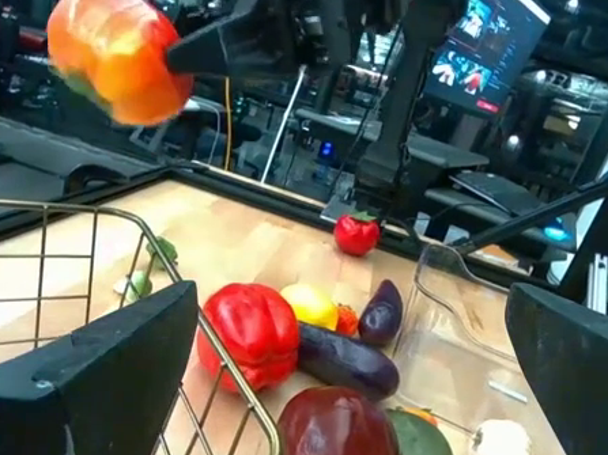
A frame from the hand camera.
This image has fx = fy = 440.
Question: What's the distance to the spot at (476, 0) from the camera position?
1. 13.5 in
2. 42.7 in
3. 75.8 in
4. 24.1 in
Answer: 2.

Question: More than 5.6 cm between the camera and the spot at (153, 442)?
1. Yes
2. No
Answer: 1.

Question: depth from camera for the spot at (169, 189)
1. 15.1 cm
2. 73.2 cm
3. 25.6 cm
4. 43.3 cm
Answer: 2.

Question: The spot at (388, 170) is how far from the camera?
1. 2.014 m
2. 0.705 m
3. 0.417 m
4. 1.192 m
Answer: 2.

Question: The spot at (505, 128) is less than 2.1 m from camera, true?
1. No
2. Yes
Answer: 1.

